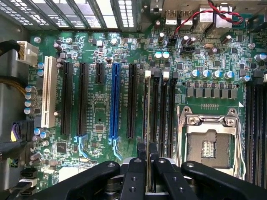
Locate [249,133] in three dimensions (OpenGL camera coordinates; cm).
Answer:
(13.9, -3.7, -19.4)

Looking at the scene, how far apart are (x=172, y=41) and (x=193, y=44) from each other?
33mm

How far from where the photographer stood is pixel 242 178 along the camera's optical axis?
0.630 feet

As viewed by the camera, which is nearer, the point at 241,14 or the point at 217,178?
the point at 217,178

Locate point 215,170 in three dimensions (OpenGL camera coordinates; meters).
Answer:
(0.049, -0.041, -0.096)

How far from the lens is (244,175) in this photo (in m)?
0.192

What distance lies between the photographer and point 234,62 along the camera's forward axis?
201mm

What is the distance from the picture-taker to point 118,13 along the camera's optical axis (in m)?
0.164

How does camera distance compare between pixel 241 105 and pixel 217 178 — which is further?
pixel 241 105

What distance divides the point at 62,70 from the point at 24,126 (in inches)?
3.14

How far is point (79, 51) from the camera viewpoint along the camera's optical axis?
0.209m

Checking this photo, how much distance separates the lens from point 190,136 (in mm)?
198

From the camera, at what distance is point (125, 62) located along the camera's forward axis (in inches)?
8.11

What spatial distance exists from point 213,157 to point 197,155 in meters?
0.020

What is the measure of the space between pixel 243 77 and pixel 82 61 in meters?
0.198

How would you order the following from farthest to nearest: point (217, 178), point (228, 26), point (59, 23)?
point (59, 23) > point (228, 26) > point (217, 178)

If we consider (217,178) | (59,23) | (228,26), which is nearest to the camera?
(217,178)

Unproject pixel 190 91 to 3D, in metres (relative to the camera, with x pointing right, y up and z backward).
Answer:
(0.069, 0.012, -0.198)

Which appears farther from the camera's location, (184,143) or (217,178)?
(184,143)

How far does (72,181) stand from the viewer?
8.4 centimetres

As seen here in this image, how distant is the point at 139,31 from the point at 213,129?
0.498ft

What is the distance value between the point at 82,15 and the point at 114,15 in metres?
0.035

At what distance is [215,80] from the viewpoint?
20.1 centimetres
